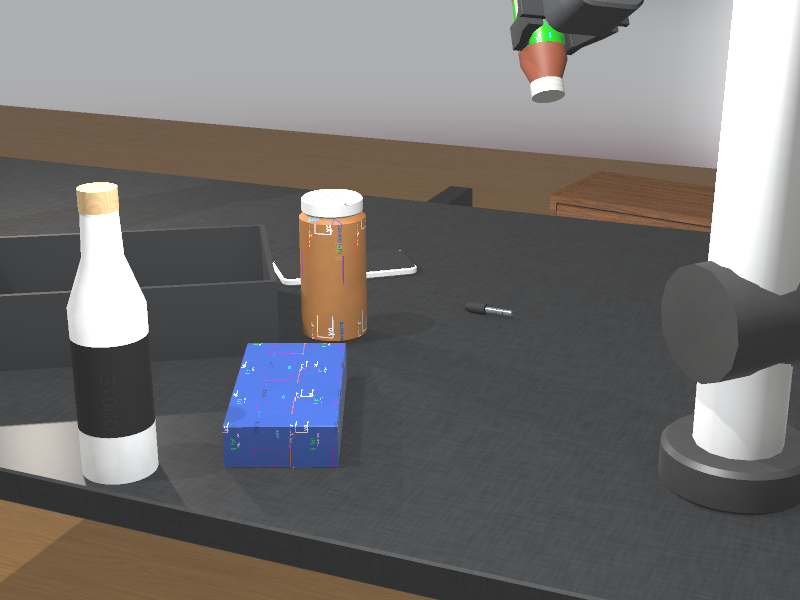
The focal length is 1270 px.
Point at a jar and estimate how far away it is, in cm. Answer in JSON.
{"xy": [333, 265], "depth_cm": 123.9}
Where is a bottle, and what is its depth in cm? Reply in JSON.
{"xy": [544, 62], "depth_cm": 113.3}
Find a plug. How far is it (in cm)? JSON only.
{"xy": [486, 309], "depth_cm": 134.7}
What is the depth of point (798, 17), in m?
0.840
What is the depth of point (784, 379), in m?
0.942
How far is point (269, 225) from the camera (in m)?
1.674
